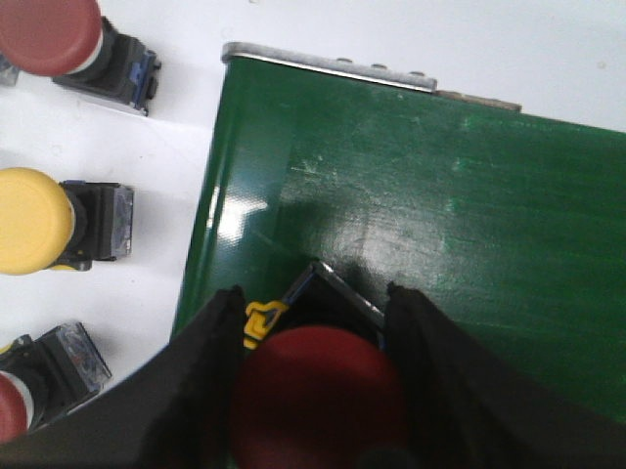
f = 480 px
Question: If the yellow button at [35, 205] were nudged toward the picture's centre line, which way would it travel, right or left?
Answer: Right

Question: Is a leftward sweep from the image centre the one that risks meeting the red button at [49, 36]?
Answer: Yes

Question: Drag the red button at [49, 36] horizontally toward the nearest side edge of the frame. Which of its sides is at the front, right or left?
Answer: Left

